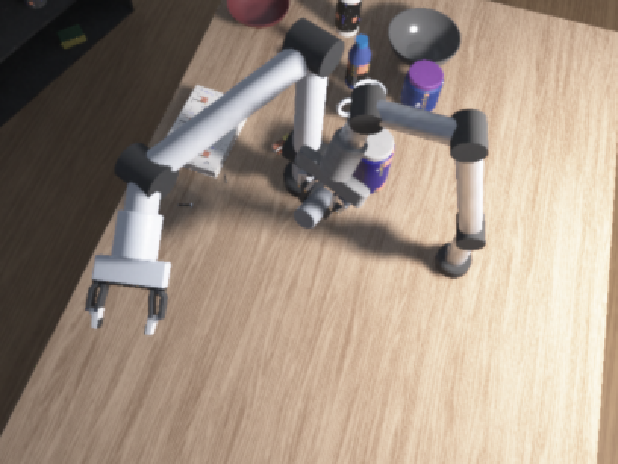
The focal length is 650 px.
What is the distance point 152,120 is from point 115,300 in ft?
3.551

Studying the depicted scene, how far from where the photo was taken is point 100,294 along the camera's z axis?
1.093 meters

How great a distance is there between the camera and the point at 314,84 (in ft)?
3.637

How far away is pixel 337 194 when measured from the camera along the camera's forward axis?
3.801 feet

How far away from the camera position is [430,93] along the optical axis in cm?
147.1

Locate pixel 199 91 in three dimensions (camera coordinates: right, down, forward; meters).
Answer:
(-0.261, -0.333, 1.526)

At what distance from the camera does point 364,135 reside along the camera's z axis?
1042 millimetres

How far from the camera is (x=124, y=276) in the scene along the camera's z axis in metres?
1.090

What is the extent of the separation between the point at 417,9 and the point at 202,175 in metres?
0.693

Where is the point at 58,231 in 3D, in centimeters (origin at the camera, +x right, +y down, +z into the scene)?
(-78.9, -0.5, 206.9)

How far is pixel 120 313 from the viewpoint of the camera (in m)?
1.319

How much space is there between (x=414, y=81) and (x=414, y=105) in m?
0.074

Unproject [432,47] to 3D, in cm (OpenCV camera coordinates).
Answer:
(32.0, -47.6, 163.9)

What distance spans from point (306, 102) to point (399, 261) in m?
0.423

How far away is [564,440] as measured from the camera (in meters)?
1.238

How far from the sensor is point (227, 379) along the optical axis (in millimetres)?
1269
